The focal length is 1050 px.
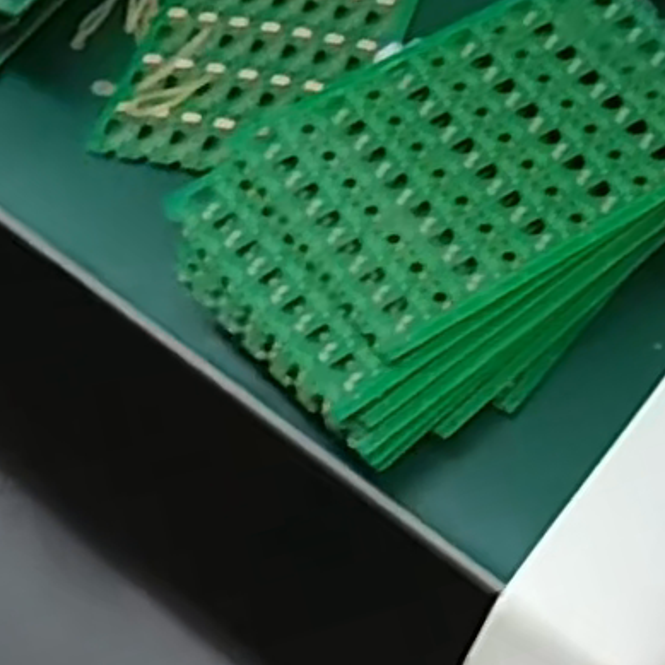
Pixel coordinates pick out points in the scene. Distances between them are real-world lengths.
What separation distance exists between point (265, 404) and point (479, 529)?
0.101 meters

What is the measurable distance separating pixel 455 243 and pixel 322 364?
0.069 meters

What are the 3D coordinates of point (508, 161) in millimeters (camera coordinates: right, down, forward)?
(71, -67, 418)

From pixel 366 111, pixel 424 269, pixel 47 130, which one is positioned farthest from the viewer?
pixel 47 130

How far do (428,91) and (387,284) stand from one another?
3.67 inches

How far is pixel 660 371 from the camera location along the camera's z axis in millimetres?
417

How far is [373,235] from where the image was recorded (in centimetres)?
40.9

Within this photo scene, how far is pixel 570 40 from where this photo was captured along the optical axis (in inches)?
17.52

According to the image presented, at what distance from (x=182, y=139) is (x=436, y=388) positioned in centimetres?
18.8

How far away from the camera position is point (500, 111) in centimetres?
43.0

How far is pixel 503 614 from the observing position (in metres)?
0.370

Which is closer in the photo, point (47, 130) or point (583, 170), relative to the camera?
point (583, 170)

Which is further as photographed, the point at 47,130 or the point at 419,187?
the point at 47,130

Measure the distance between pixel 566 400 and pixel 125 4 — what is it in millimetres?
299

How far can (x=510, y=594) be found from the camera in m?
0.371

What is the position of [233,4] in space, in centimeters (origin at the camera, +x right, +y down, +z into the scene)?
(-4.4, -15.7, 54.8)

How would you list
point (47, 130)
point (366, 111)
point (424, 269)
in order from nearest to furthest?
point (424, 269) < point (366, 111) < point (47, 130)

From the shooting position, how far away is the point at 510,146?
1.384 feet

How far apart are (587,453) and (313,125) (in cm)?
17.0

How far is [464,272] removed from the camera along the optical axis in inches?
15.55

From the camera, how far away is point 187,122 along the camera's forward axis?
1.668 feet

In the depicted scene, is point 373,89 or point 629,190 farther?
point 373,89

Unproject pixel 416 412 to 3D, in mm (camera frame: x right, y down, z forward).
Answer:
(32, 30, 388)
